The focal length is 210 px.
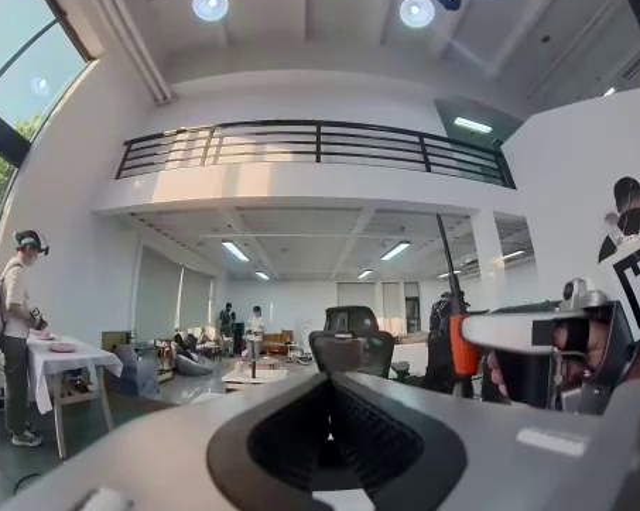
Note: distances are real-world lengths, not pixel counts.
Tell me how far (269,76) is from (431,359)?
4528 mm

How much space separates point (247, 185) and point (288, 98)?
1986mm

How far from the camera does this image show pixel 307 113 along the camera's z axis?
303.1 centimetres

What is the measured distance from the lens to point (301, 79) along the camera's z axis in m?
3.187

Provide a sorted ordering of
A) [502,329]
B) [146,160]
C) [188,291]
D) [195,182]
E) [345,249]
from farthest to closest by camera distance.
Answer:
[188,291] → [345,249] → [146,160] → [195,182] → [502,329]

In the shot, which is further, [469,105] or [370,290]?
[370,290]

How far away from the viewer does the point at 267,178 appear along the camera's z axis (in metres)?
2.380

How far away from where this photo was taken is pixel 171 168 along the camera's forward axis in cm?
258.4

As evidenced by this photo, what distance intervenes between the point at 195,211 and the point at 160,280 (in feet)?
7.193

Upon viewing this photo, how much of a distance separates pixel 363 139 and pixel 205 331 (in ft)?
20.474

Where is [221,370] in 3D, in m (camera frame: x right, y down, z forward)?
(-2.547, 2.881, 4.721)

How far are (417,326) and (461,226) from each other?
287.8 cm

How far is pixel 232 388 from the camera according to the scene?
1800 mm

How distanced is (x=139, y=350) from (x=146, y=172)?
268.8 centimetres

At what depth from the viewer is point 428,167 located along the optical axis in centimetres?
283.1

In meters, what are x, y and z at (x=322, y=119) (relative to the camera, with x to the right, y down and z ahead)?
(0.025, -2.112, 3.016)

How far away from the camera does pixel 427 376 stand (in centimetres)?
121.5

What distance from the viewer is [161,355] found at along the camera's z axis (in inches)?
150.12

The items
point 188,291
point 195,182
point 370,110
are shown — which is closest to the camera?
point 195,182

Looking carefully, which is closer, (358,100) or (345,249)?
(358,100)

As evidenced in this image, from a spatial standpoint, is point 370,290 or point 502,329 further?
point 370,290

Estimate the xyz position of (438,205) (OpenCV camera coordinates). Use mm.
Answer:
(1521, -669, 2498)

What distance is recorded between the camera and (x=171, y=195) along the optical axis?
229.0cm
